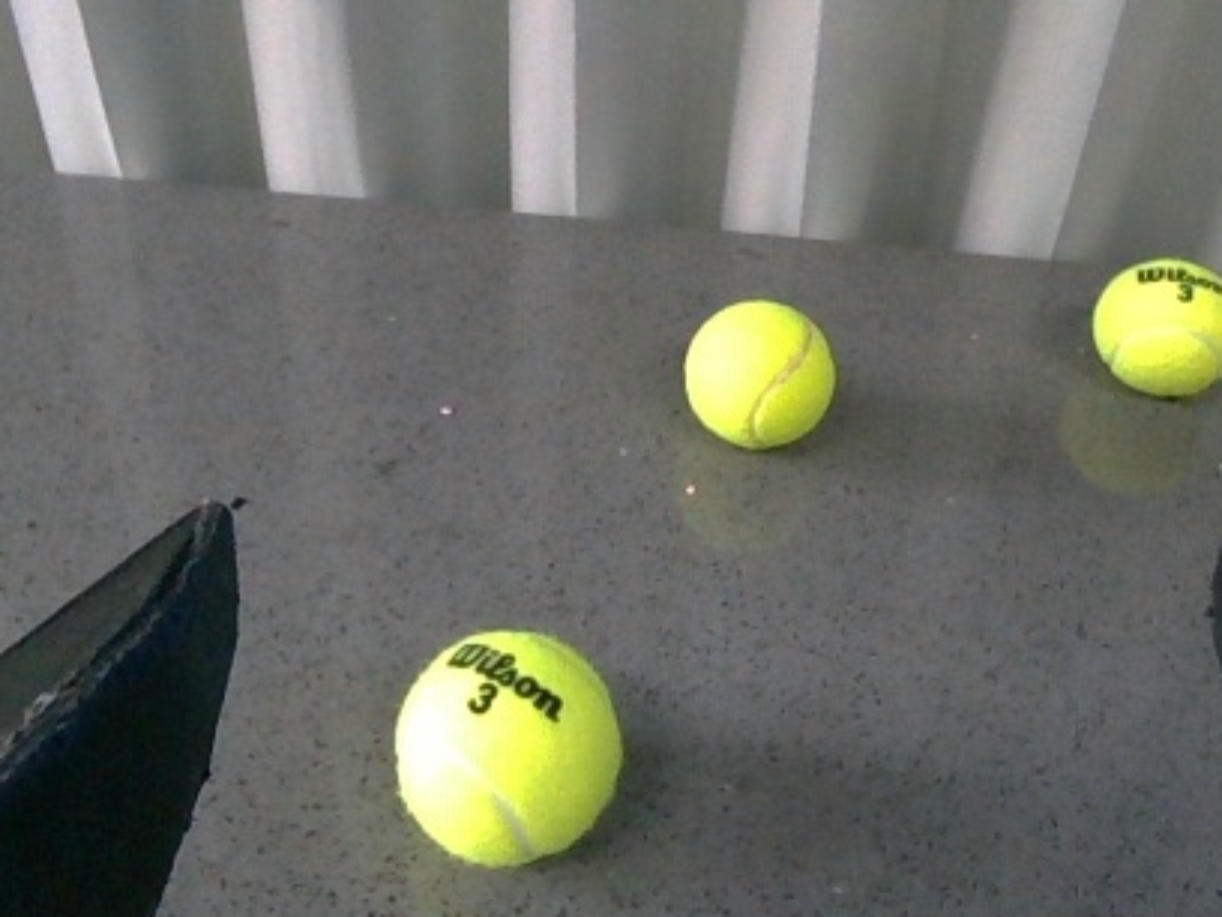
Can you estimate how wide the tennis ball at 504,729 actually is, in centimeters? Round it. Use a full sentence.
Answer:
The tennis ball at 504,729 is approximately 7cm in width.
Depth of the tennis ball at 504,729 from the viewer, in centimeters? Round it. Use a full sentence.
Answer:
Relative to the camera, the tennis ball at 504,729 sits at a depth of 34cm.
